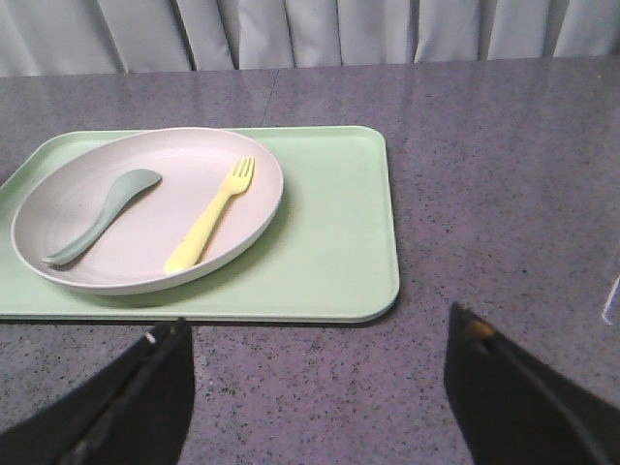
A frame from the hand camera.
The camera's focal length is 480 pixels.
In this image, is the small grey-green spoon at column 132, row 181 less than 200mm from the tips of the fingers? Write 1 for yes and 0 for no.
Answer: 0
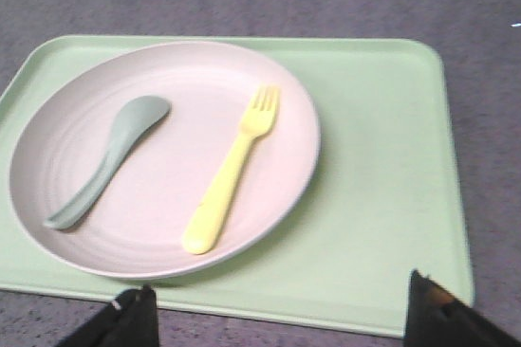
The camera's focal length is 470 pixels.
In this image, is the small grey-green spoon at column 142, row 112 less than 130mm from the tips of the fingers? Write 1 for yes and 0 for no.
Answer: 0
